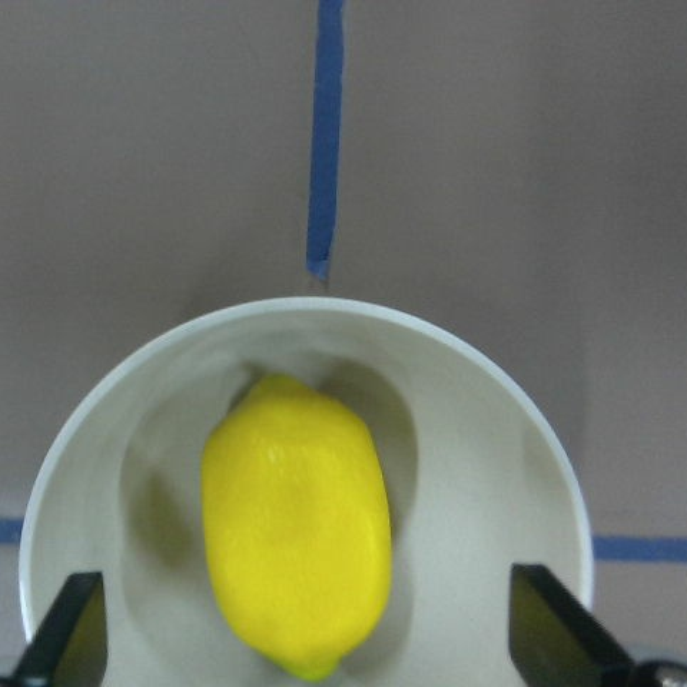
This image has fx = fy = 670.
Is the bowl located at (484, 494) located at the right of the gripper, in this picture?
yes
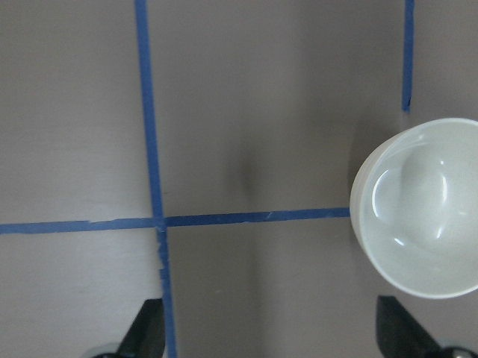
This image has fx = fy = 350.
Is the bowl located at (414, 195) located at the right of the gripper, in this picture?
yes
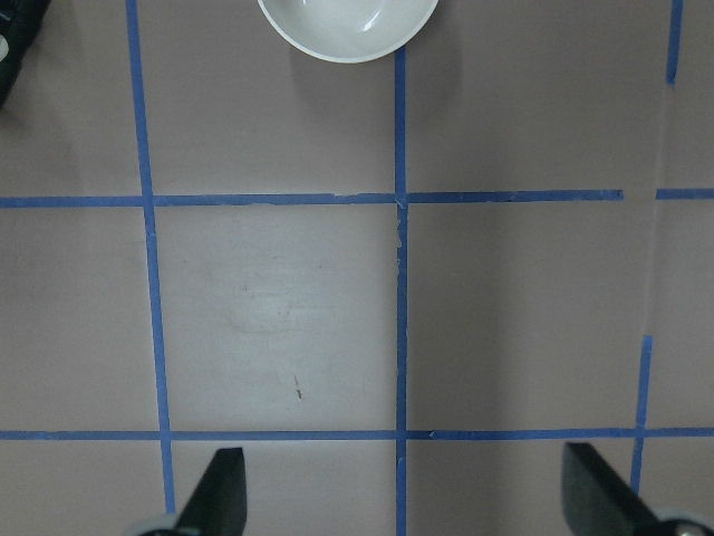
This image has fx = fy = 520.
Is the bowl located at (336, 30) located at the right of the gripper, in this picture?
no
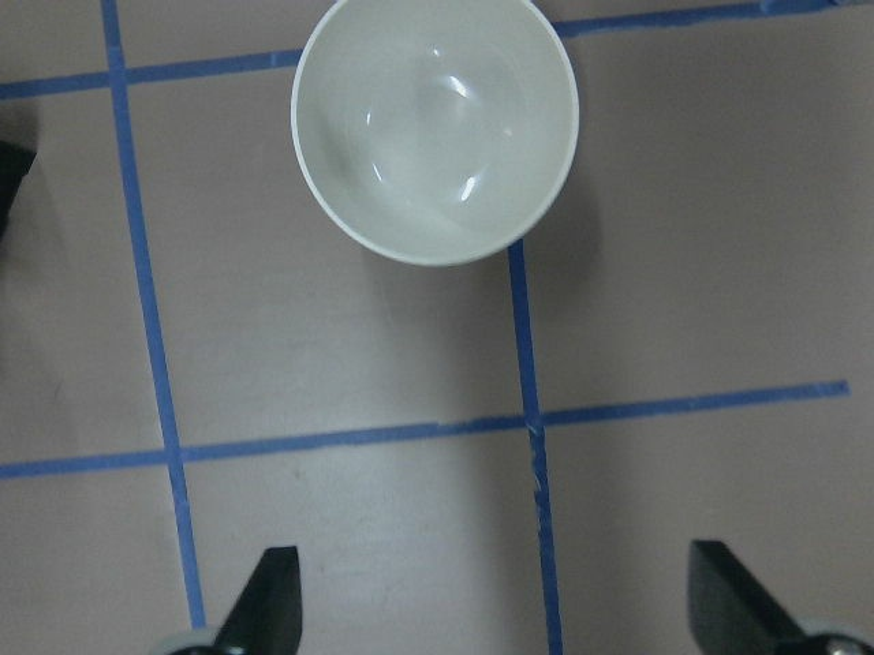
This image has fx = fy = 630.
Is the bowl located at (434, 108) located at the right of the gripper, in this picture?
no
